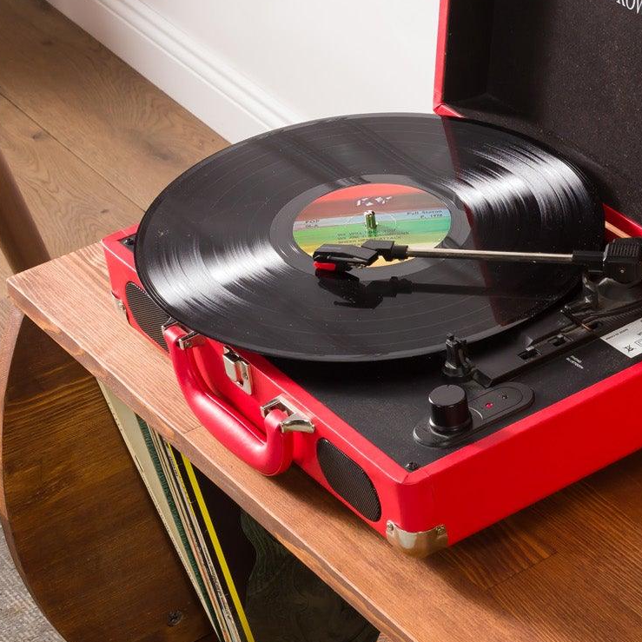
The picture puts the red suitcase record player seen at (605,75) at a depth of 1.85 m.
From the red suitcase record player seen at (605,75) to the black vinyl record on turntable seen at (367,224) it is 0.18 m.
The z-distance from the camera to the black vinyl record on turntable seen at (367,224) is 1.83 m.
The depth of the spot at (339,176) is 1.89 m.
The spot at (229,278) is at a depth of 1.80 m.
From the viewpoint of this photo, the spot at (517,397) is 1.74 m away.
